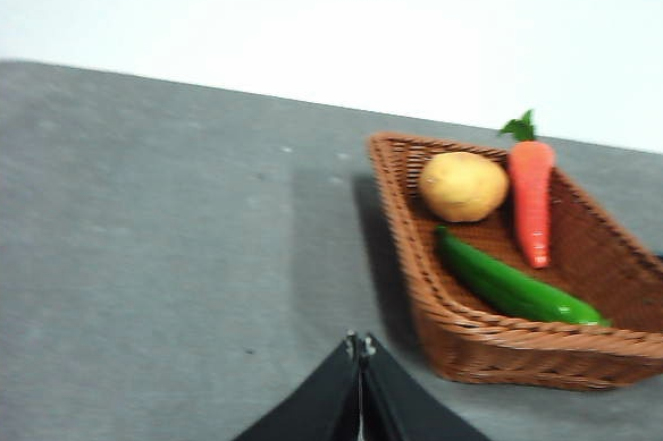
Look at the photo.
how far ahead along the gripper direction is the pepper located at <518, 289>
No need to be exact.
about 21 cm
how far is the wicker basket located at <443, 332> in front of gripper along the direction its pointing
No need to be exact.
about 13 cm
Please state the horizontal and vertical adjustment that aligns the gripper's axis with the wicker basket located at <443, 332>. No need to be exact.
right by 4 cm and down by 7 cm
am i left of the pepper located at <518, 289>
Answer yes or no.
yes
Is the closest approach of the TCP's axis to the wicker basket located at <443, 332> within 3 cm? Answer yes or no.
no
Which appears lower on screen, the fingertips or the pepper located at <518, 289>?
the fingertips
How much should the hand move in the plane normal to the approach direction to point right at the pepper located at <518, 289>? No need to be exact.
right by 10 cm and down by 8 cm
